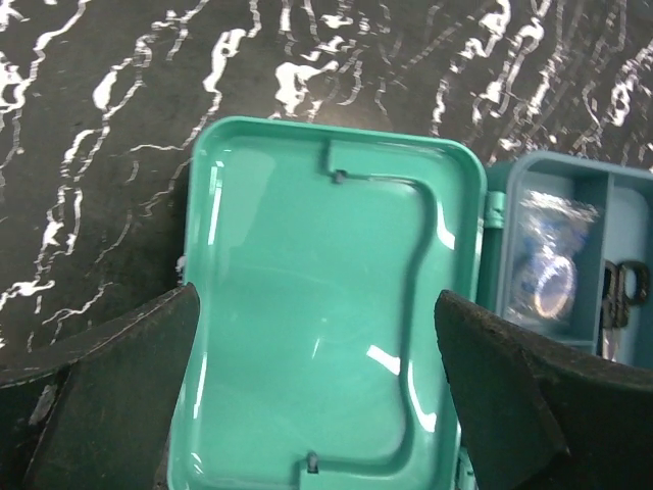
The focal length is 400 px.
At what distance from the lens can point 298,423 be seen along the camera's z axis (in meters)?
0.237

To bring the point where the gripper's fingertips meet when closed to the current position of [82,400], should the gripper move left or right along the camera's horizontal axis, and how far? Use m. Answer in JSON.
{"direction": "left", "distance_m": 0.045}

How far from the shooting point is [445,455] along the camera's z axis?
0.233m

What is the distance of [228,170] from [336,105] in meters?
0.130

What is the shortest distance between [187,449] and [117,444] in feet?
0.498

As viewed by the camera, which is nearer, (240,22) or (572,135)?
(240,22)

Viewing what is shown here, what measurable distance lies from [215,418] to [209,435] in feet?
0.035

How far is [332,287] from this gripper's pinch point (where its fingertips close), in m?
0.088

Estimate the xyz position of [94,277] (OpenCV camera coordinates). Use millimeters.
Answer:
(-152, 20, 269)

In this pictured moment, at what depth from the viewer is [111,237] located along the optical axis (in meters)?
0.271

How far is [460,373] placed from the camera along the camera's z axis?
0.121 m

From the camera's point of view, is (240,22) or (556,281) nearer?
(556,281)

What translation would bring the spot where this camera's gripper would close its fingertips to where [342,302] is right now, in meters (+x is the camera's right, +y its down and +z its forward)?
(0.015, 0.014, 0.088)

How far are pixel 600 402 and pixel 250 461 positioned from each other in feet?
0.715

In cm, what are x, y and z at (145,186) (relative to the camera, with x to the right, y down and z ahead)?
(-12.0, -4.3, 27.6)

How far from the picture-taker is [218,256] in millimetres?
227

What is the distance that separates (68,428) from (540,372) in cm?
9.1

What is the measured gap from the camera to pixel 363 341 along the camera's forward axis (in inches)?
9.41

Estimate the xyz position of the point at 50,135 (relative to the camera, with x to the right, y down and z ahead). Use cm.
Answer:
(-17.5, -7.3, 25.8)

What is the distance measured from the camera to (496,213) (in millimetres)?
213

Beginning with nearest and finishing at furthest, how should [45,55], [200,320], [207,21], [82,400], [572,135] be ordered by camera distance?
[82,400] < [200,320] < [45,55] < [207,21] < [572,135]

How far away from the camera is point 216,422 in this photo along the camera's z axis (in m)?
0.231

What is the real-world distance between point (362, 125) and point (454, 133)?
8.7cm

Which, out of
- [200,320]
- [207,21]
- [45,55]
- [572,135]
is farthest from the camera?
[572,135]

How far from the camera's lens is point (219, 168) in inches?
8.80

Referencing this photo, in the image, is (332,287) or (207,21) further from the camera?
(207,21)

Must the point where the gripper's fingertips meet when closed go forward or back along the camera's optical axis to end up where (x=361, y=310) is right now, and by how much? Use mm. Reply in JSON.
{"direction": "forward", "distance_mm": 89}
